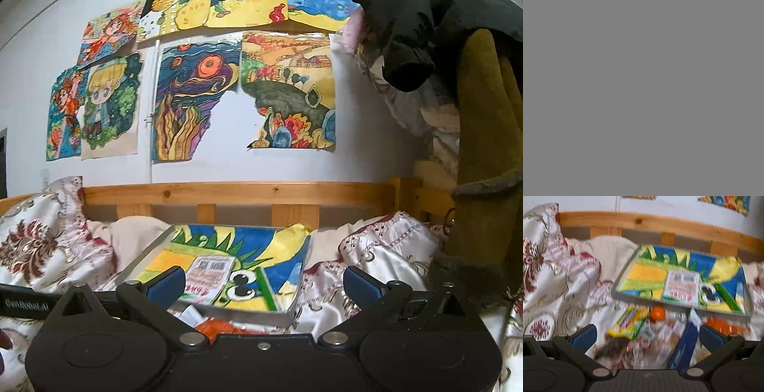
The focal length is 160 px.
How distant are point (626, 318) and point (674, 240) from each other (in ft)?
1.171

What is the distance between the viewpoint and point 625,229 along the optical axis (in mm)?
540

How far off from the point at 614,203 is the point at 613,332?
495 millimetres

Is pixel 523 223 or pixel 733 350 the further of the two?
pixel 523 223

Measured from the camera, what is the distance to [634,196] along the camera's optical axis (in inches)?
20.90

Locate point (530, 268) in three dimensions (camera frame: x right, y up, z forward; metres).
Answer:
(-0.273, 0.058, 0.314)

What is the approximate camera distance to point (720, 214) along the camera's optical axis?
0.538 meters

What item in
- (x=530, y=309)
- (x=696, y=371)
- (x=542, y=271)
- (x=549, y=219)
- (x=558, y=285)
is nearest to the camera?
(x=696, y=371)

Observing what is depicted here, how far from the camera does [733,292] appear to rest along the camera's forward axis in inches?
16.23

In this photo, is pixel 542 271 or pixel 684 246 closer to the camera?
pixel 542 271

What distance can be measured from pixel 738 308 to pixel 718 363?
34.9 centimetres

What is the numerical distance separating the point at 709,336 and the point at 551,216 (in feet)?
1.905

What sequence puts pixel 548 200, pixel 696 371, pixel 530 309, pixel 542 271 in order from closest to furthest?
pixel 696 371, pixel 530 309, pixel 542 271, pixel 548 200

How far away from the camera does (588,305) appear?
0.381m

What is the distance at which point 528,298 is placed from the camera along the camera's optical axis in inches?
11.68

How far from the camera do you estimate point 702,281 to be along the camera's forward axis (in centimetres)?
45.6

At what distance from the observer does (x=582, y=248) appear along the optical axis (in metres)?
0.462

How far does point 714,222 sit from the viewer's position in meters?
0.557

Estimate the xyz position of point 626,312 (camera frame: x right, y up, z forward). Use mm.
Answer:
(-37, -41, 352)

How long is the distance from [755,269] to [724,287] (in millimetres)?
176

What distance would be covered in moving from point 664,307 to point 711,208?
18.09 inches

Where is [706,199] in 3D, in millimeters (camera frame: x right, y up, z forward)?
(244, 368, 515)

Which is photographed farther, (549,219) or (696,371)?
(549,219)
